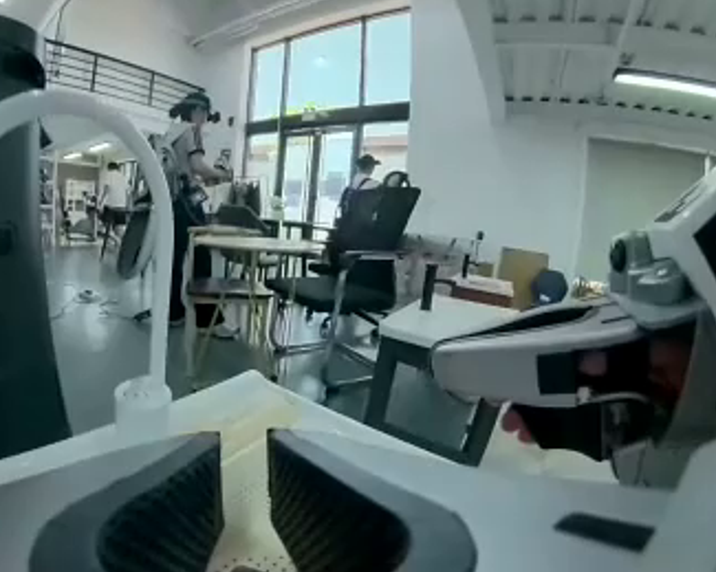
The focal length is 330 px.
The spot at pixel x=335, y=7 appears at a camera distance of 14.1 ft.
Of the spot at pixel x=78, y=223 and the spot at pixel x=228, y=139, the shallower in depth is the spot at pixel x=78, y=223.
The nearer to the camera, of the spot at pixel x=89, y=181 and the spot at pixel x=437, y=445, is the spot at pixel x=437, y=445.
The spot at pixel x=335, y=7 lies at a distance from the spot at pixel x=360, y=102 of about 5.3 ft.
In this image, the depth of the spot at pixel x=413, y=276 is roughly 13.9 ft.
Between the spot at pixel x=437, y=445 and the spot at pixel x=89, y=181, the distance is 18.4 ft.
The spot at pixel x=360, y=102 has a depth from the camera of 15.5 ft.
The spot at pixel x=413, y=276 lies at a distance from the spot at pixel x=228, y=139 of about 13.4 ft.
